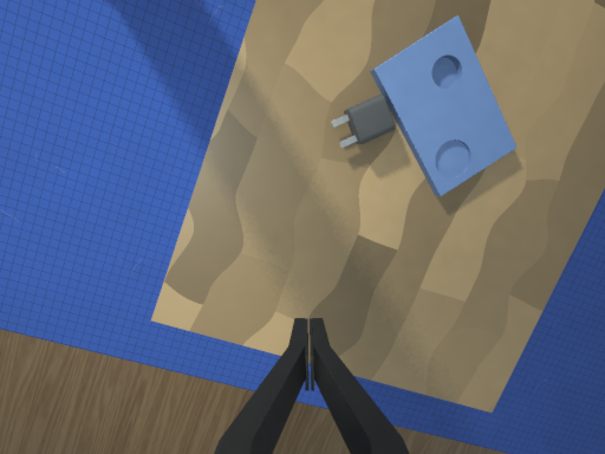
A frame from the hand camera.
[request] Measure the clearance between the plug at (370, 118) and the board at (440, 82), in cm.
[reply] 0.7
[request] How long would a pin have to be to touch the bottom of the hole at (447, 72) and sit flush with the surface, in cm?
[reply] 1.1
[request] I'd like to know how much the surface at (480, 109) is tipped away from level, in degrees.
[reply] 0
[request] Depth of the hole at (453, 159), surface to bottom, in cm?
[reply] 0.5
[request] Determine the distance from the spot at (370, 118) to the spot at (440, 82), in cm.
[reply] 9.1
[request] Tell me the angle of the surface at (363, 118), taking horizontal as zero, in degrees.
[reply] 0
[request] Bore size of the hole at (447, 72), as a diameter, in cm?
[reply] 3.2
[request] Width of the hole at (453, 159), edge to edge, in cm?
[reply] 4.0
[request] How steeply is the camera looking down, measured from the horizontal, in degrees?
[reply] 75
